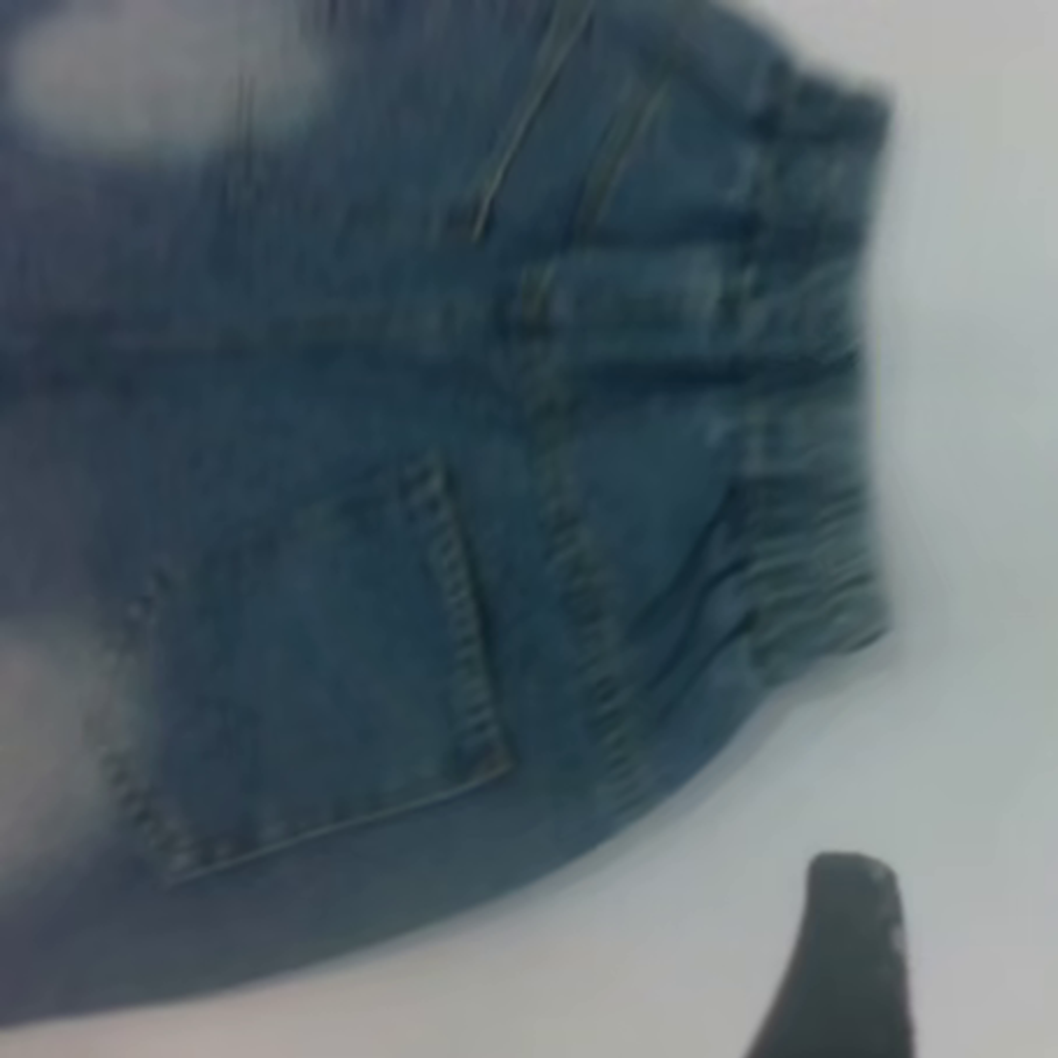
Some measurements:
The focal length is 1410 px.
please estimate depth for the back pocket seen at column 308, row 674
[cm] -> Approx. 47.1 cm
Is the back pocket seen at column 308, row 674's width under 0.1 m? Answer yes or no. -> No
